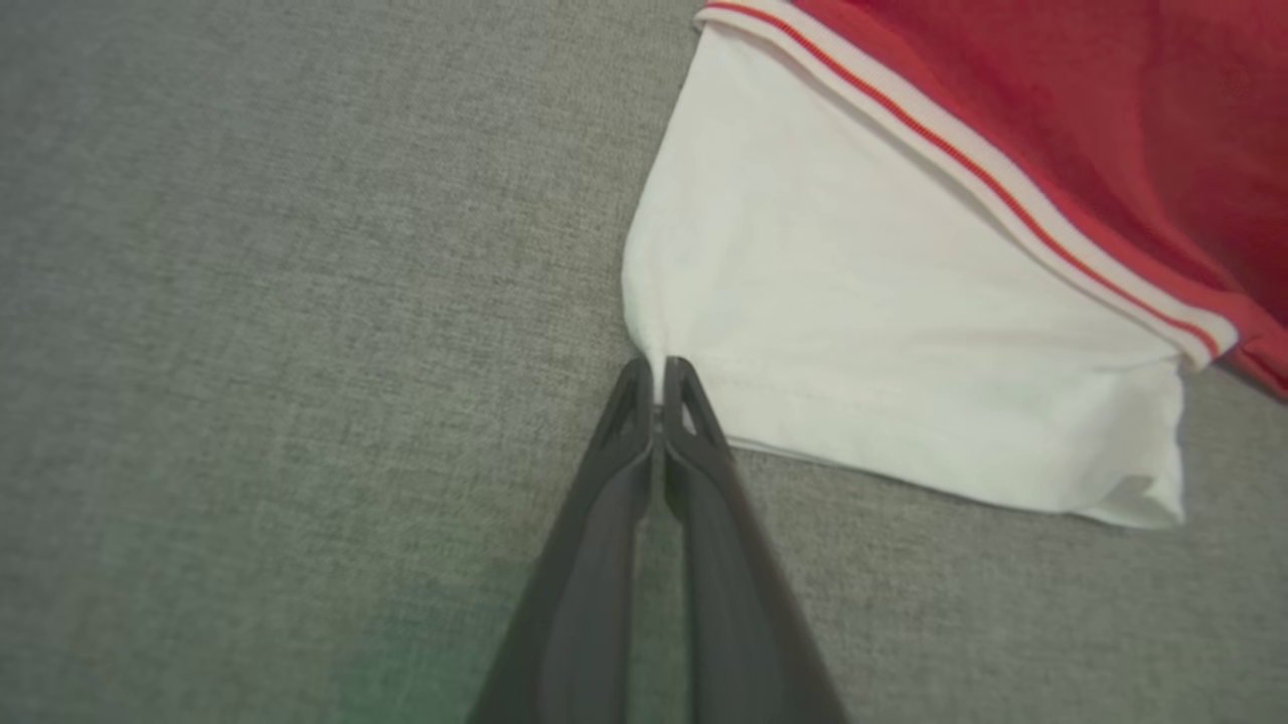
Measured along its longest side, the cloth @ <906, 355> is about 13.6 cm.
